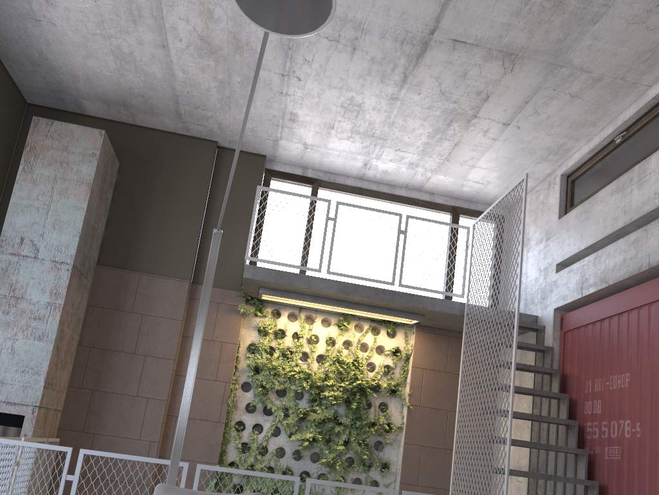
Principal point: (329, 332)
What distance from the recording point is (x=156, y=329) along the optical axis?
275 inches

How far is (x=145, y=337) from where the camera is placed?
695 centimetres

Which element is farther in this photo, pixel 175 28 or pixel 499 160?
pixel 499 160

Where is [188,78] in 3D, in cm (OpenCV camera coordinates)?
(-159, -286, 635)

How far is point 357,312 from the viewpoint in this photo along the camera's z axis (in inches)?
289

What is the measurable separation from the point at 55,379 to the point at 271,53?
165 inches

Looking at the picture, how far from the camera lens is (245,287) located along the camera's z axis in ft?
22.7

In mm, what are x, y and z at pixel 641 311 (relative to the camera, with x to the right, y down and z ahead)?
(2940, -198, 5321)

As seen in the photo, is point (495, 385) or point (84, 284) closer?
point (495, 385)

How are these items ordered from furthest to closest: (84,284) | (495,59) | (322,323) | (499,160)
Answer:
1. (322,323)
2. (499,160)
3. (84,284)
4. (495,59)

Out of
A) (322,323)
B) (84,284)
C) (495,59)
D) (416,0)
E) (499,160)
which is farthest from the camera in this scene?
(322,323)

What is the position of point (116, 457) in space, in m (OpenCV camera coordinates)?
(-1.81, 1.06, 4.80)

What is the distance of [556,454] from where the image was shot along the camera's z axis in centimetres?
611

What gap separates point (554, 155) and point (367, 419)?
4024 millimetres

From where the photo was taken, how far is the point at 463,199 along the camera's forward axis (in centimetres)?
829

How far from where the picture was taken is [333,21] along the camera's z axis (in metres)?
5.23

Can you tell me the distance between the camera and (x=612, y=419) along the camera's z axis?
5473 mm

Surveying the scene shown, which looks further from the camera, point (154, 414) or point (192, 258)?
point (192, 258)

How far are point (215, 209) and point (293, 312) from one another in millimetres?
1722

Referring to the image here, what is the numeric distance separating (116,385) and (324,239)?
3060 millimetres

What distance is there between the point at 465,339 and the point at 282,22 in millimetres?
4744

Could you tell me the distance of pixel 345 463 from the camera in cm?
728

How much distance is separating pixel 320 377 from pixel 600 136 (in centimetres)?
431
